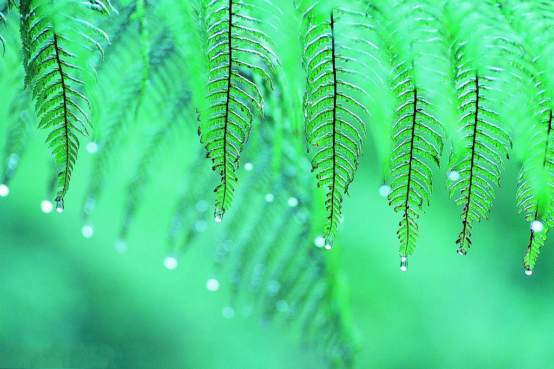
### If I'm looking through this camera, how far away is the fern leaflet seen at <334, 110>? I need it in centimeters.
25.7 cm from the camera.

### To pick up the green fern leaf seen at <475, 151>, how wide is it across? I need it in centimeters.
Approximately 2.2 cm.

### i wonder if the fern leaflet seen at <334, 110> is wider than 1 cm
yes

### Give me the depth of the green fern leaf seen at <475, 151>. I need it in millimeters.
It's roughly 264 mm from the lens.

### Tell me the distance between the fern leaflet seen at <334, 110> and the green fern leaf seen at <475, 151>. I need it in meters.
They're about 0.061 m apart.

